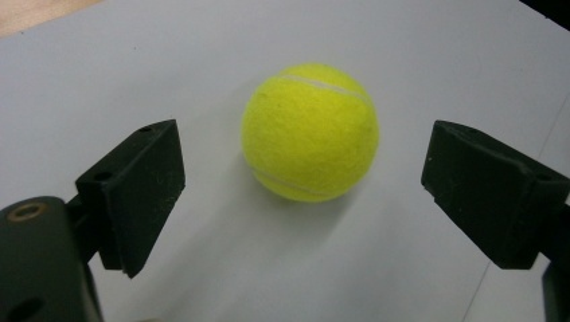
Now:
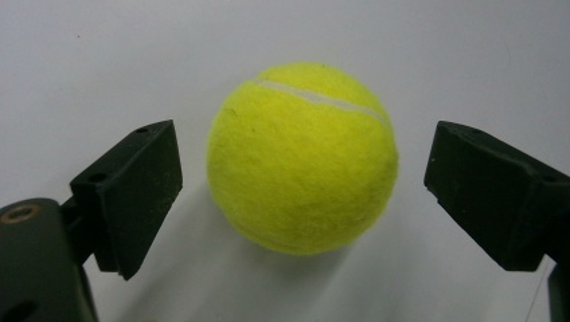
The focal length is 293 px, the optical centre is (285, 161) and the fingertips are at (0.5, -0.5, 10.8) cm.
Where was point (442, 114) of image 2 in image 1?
[425, 111]
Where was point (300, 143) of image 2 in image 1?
[310, 112]
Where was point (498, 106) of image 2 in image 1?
[471, 105]
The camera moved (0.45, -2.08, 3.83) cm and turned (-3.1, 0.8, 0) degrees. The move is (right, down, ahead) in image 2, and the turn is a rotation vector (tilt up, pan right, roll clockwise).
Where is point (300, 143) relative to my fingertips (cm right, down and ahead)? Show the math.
Match in image 1: (310, 112)
Lens distortion: small
Without the rotation = (310, 112) rotated by (3.1, -0.8, 0) degrees = (306, 96)
Shift in y = 96 - 143 = -47 px
Pixels from centre = 96 - 161 = -65 px
Depth = (focal length × move down - pixels from centre × move ahead) / shift = (293 × (-2.08) - (-65) × 3.83) / (-47) = (-609.44 - (-248.95)) / (-47) = -360.49 / (-47) = 7.7 cm
Right of the camera = (x - centre x) × depth / focal length = (300 - 285) × 7.7 / 293 = 0.4 cm
Down from the camera = (y - centre y) × depth / focal length = (143 - 161) × 7.7 / 293 = -0.5 cm
From the fingertips = (right, down, depth) - fingertips = (0.4, -0.5, 7.7) - (0.5, -0.5, 10.8) = (-0.1, 0.0, -3.1) cm
Between the fingers? maybe
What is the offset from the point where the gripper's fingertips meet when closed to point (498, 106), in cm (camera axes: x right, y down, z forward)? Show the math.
Match in image 1: (471, 105)
Lens distortion: small
Without the rotation = (471, 105) rotated by (3.1, -0.8, 0) degrees = (467, 89)
Shift in x = 467 - 498 = -31 px
Pixels from centre = 467 - 285 = 182 px
Depth = (focal length × move right - pixels from centre × move ahead) / shift = (293 × 0.45 - 182 × 3.83) / (-31) = (131.85 - 697.06) / (-31) = -565.21 / (-31) = 18.2 cm
Right of the camera ≈ 13.4 cm
Down from the camera ≈ -3.4 cm
From the fingertips = (right, down, depth) - fingertips = (13.4, -3.4, 18.2) - (0.5, -0.5, 10.8) = (12.9, -2.9, 7.4) cm
Between the fingers? no
